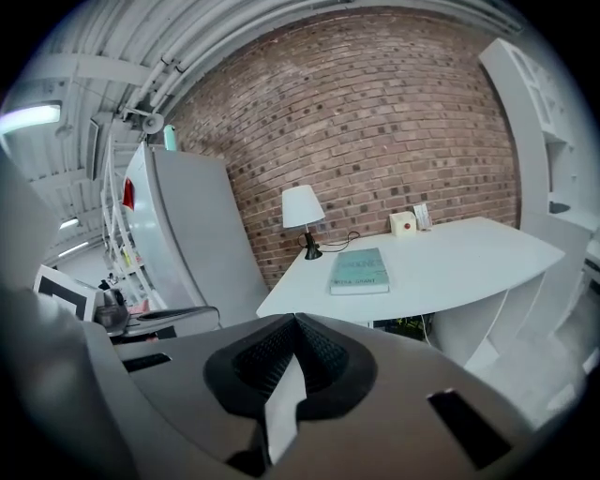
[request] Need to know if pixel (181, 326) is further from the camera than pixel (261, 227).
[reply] No.
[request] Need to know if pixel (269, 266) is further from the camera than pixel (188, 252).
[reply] Yes.
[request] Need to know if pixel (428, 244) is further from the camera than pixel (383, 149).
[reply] No.
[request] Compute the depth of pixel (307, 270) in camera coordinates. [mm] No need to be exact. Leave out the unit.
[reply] 586
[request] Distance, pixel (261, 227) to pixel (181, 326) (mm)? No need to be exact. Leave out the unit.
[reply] 869
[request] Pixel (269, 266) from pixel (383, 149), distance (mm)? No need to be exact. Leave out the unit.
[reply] 1035
